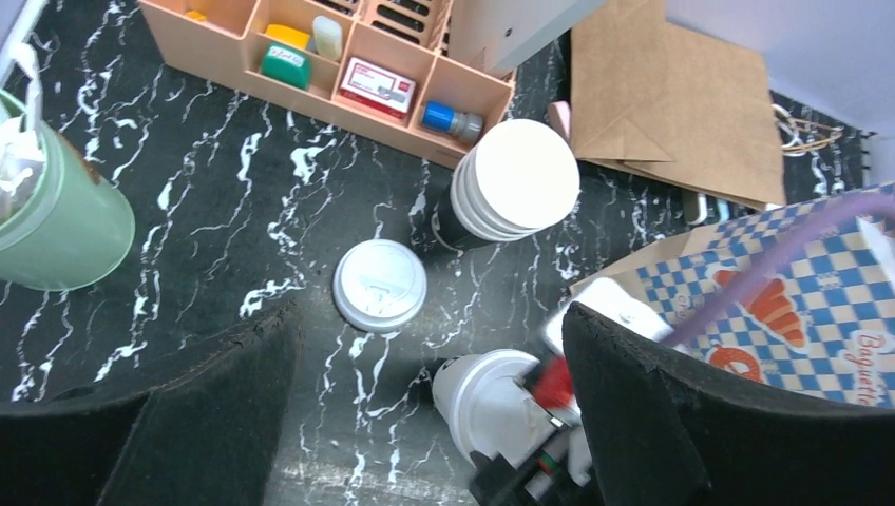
Input: What's the actual width across the round white plastic lid near <380, 273>?
Output: about 8.6cm
Input: I need the actual distance from the round white plastic lid near <380, 273> to the blue-checked paper bag near <803, 339>, not the on-screen one.
Output: about 33.7cm
Input: For the round white plastic lid near <380, 273> and the blue-checked paper bag, which is farther from the camera?
Output: the round white plastic lid
